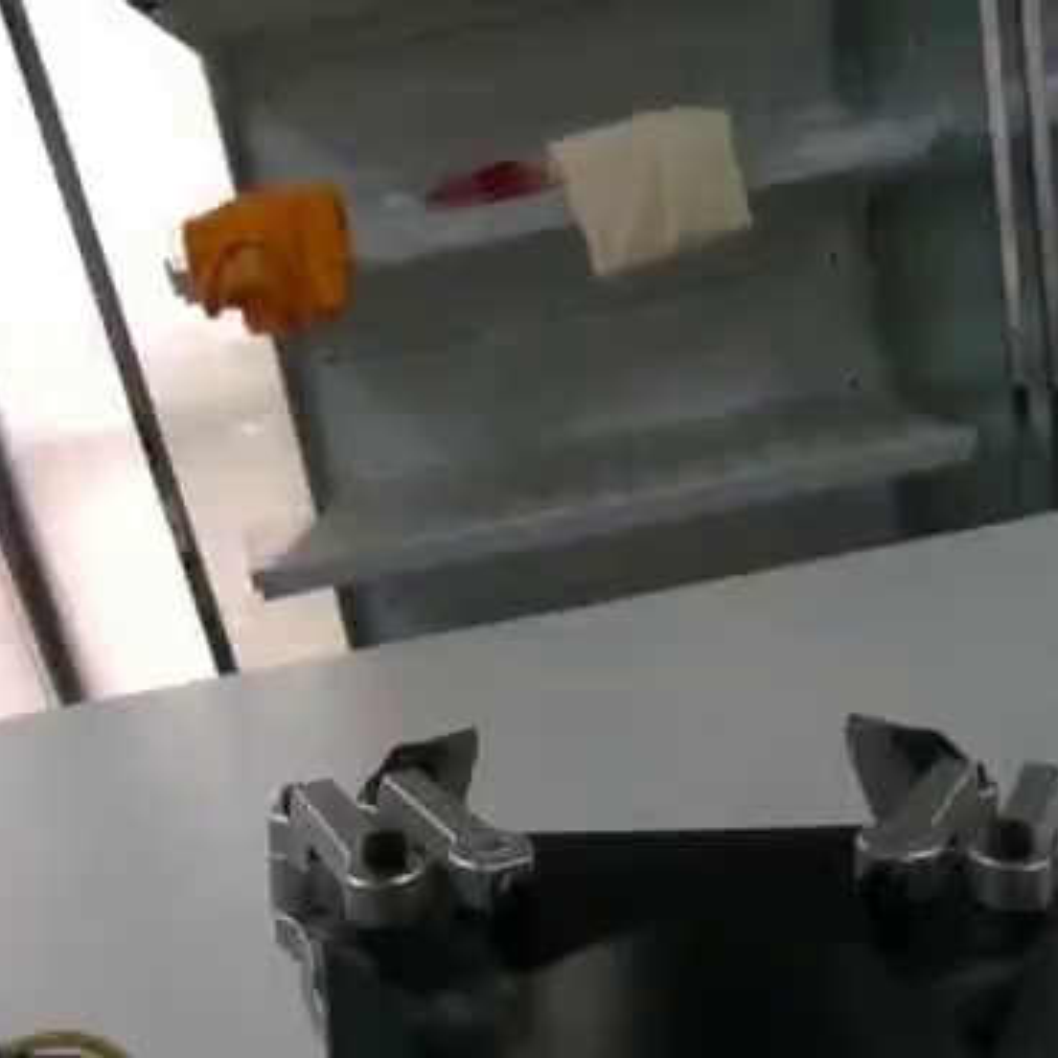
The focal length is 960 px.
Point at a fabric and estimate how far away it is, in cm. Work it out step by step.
Pixel: (648, 171)
Opposite edges: (573, 212), (736, 158)
Apparent span = √((736 - 573)² + (212 - 158)²) = 172 px
Real span ≈ 19.3 cm
Distance = focal length × real span / apparent span = 960 × 19.3 / 172 = 107.7 cm
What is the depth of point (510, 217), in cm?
108.9
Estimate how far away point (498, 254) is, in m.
1.432
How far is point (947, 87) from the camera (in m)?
1.044
